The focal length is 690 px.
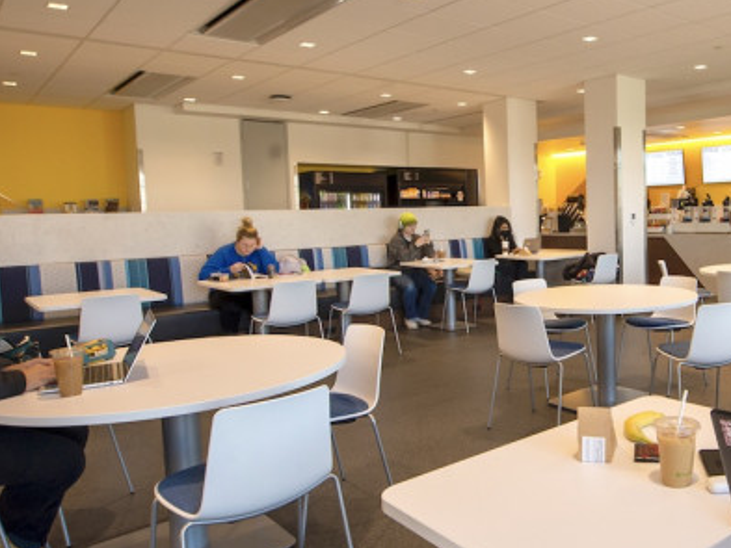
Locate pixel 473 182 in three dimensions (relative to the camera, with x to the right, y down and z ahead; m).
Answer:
(2.07, -1.70, 13.00)

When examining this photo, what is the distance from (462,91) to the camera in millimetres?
9368

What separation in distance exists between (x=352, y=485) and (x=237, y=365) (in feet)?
3.67

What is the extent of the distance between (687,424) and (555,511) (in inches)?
15.2

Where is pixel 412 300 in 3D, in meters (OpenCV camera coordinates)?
(0.56, 0.31, 7.90)

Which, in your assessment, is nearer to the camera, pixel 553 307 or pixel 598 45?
pixel 553 307

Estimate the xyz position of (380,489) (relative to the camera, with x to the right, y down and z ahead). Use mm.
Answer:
(77, 1009, 3175)

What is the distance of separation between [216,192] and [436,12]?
5.50m

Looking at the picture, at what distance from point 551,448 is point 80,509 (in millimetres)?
2511

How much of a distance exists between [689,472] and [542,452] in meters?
0.34

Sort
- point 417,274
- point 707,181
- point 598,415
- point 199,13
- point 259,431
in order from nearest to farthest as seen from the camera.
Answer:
point 598,415
point 259,431
point 199,13
point 417,274
point 707,181

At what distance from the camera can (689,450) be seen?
1.24 m

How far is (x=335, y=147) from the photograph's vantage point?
458 inches

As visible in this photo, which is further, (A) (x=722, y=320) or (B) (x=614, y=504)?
(A) (x=722, y=320)

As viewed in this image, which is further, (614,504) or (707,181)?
(707,181)

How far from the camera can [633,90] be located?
8.55m

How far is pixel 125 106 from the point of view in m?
10.2

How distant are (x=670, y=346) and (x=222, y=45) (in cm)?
499

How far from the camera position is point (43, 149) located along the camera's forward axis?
398 inches

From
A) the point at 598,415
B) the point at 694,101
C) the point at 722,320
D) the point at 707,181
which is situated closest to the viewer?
the point at 598,415

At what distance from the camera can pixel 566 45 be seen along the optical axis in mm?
6894

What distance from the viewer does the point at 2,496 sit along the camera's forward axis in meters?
2.52

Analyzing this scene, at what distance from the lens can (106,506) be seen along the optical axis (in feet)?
10.7
